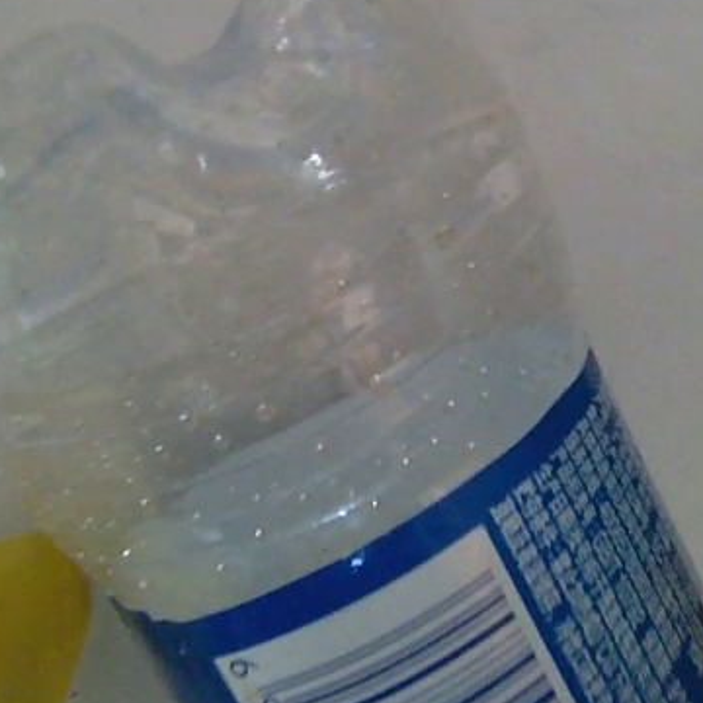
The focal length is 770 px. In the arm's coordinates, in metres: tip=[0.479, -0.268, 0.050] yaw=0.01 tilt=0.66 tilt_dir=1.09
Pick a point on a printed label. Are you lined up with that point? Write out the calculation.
Printed label: pixel (530, 616)
Spot straight below the gripper: (441, 567)
Error right in the image ~ -0.003 m
Error up in the image ~ 0.003 m
Image right, in the arm's axes = (cos(yaw), sin(yaw)) = (cos(0.01), sin(0.01)) = (1.000, 0.010)
Image up, in the arm's axes = (-sin(yaw), cos(yaw)) = (-0.010, 1.000)
Move = error right * image right + error up * image up = -0.003 * (1.000, 0.010) + 0.003 * (-0.010, 1.000) = (-0.003, 0.003) m
Goal = tip + move = (0.479, -0.268) + (-0.003, 0.003) = (0.476, -0.265) m
Length of the move = sqrt((-0.003)**2 + 0.003**2) = 0.004 m
Lined up (within 0.02 m)? 0.004 < 0.02, so yes
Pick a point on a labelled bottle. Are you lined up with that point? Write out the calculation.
Labelled bottle: pixel (243, 297)
Spot straight below the gripper: (441, 567)
Error right in the image ~ -0.023 m
Error up in the image ~ 0.034 m
Image right, in the arm's axes = (cos(yaw), sin(yaw)) = (cos(0.01), sin(0.01)) = (1.000, 0.010)
Image up, in the arm's axes = (-sin(yaw), cos(yaw)) = (-0.010, 1.000)
Move = error right * image right + error up * image up = -0.023 * (1.000, 0.010) + 0.034 * (-0.010, 1.000) = (-0.023, 0.034) m
Goal = tip + move = (0.479, -0.268) + (-0.023, 0.034) = (0.456, -0.234) m
Length of the move = sqrt((-0.023)**2 + 0.034**2) = 0.041 m
Lined up (within 0.02 m)? 0.041 >= 0.02, so no
